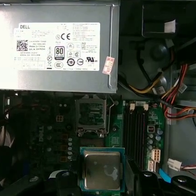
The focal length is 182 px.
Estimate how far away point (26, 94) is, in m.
0.294
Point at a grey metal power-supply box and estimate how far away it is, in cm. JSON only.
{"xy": [44, 48], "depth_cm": 16.1}
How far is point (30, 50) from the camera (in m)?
0.161
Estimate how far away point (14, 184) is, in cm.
9.5
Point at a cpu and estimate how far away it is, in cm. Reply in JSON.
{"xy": [100, 169], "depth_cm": 14.9}
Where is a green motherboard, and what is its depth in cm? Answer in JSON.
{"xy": [116, 122], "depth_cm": 29.6}
